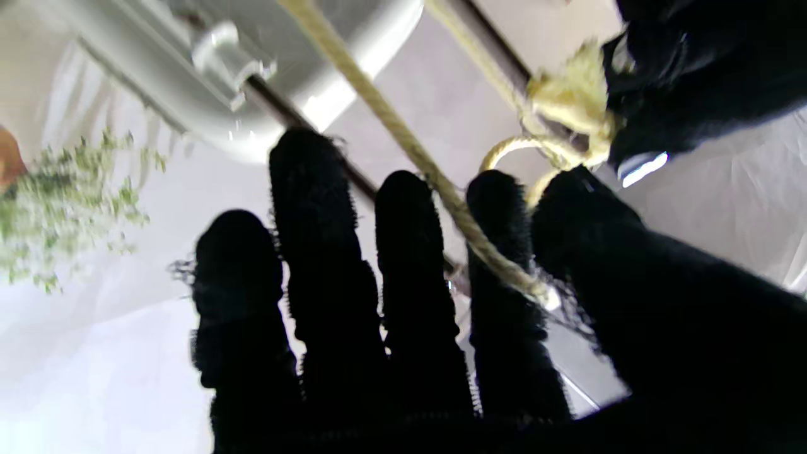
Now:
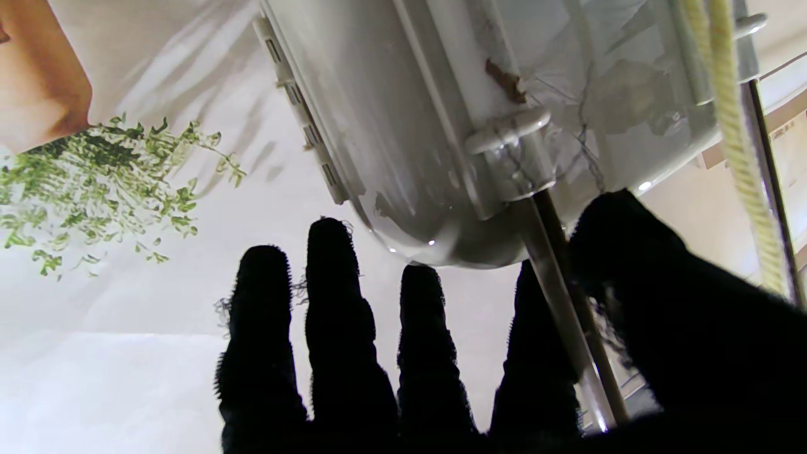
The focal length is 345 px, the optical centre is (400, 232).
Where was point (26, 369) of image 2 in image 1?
[70, 366]
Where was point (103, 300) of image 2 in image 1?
[102, 295]
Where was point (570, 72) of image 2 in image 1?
out of view
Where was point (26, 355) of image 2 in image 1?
[65, 356]
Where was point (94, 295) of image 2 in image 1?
[94, 294]
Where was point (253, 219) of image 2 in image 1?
[189, 192]
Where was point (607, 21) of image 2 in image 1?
out of view
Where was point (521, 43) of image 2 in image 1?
out of view
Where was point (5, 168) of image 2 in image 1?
out of view
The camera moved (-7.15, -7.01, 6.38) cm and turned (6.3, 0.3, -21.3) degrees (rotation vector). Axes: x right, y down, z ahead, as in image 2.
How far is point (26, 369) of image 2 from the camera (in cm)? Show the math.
Same point in image 1: (70, 366)
Lens distortion: too large to triangulate
Depth ≈ 27.4 cm
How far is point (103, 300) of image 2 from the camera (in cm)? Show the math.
Same point in image 1: (102, 295)
Lens distortion: small
Without the rotation = (102, 295) rotated by (-6.3, -0.3, 21.3) degrees = (87, 219)
Disparity in y = 219 − 300 = -81 px
Pixels from centre = 219 − 232 = -13 px
Depth = (focal length × move down − pixels from centre × move ahead) / disparity = (345 × (-7.01) − (-13) × 6.38) / (-81) = (-2418.45 − (-82.94)) / (-81) = -2335.51 / (-81) = 28.8 cm
